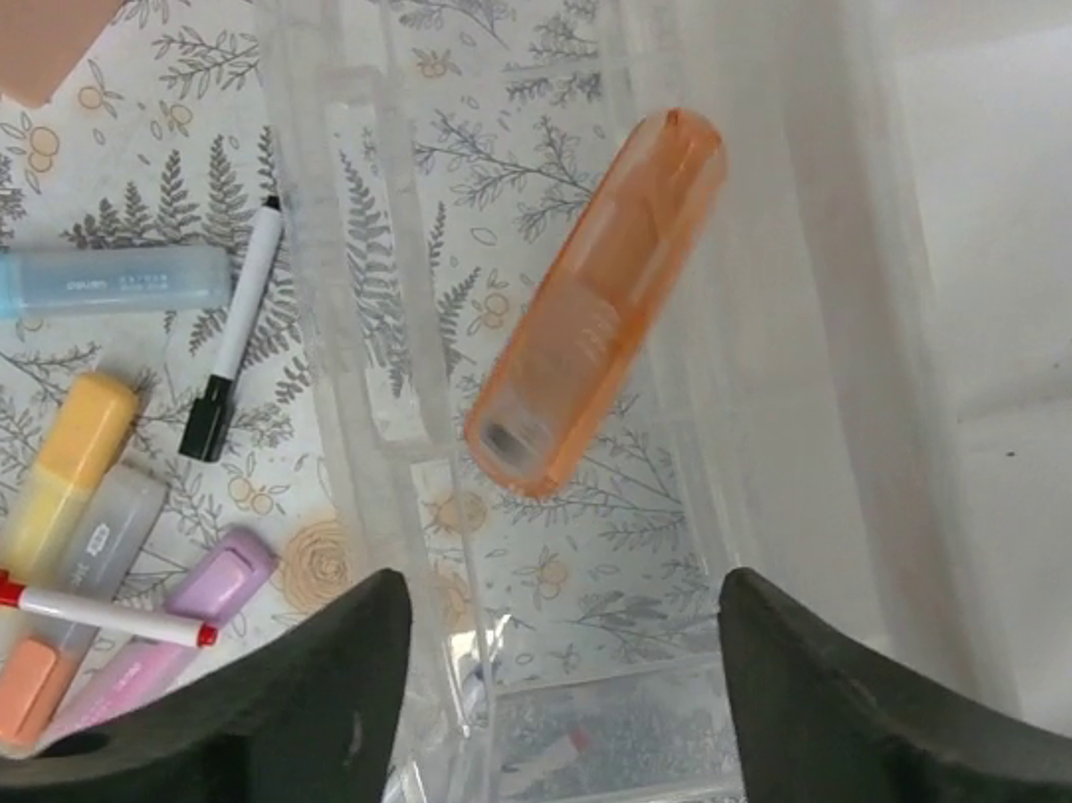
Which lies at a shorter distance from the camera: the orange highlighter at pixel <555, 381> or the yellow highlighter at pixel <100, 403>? the orange highlighter
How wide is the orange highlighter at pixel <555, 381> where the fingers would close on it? 2.4 cm
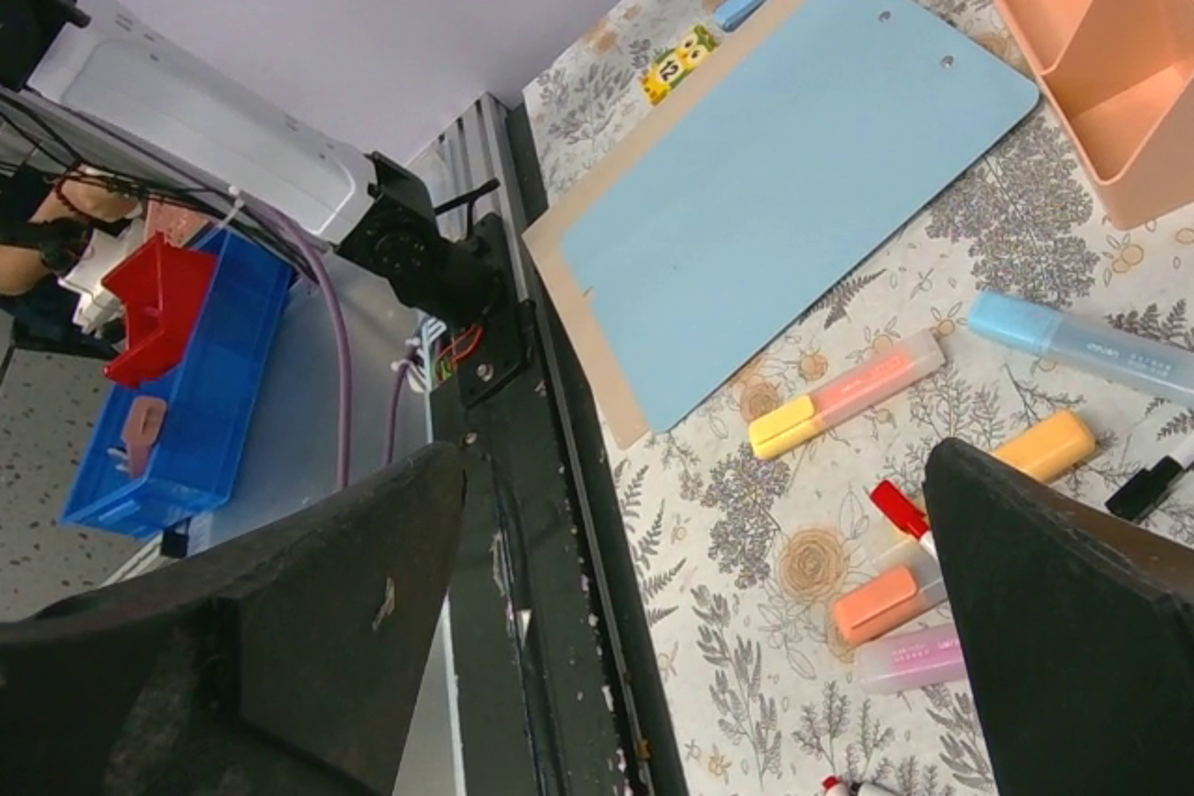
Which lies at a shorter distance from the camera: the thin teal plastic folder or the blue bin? the thin teal plastic folder
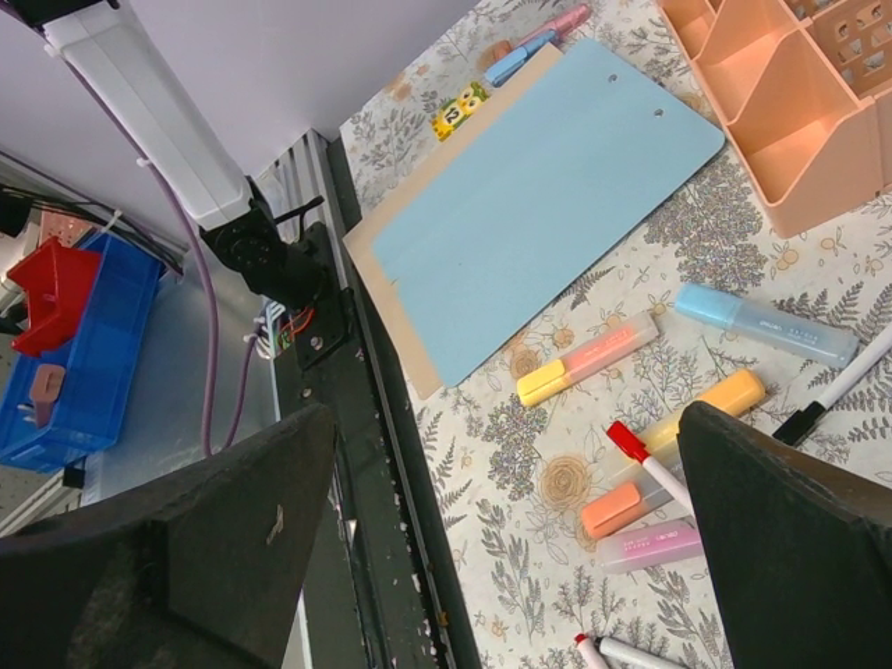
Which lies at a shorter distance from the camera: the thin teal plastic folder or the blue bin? the thin teal plastic folder
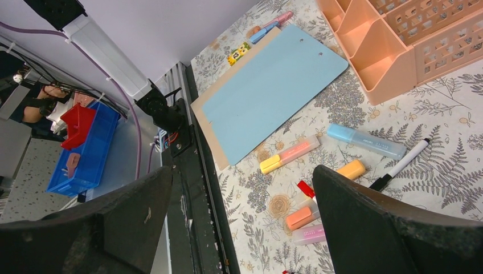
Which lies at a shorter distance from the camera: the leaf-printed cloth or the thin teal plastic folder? the leaf-printed cloth
